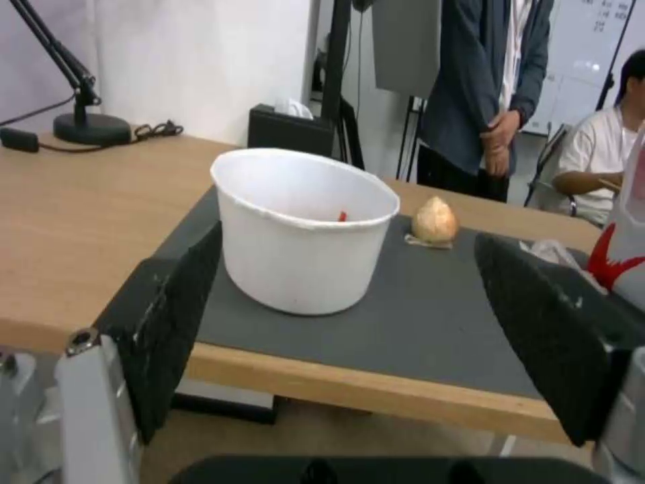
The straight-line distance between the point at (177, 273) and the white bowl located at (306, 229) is 0.21 meters.
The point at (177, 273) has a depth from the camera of 0.09 meters.
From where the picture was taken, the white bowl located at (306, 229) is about 0.30 meters away.
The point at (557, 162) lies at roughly 2.00 meters from the camera.
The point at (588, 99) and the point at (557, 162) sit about 1.28 meters from each other.
